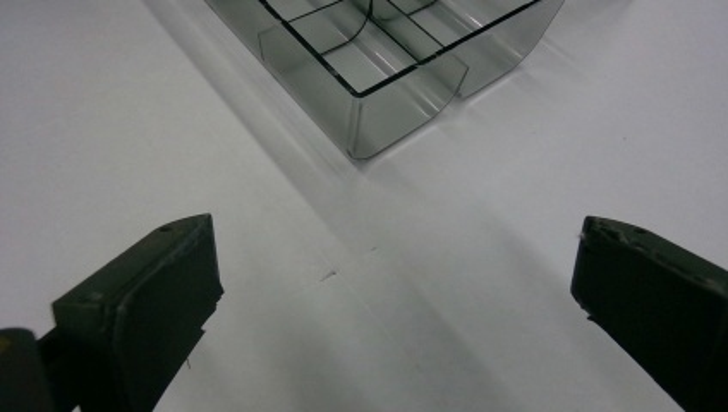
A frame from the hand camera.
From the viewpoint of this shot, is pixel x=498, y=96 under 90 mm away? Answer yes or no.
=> No.
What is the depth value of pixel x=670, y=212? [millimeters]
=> 162 mm.
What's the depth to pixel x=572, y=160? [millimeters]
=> 169 mm.
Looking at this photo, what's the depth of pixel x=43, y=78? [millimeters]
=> 160 mm.
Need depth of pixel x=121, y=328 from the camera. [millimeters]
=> 58 mm.
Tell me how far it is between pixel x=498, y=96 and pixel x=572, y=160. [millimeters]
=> 46 mm.
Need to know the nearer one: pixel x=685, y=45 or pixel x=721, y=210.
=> Pixel x=721, y=210.
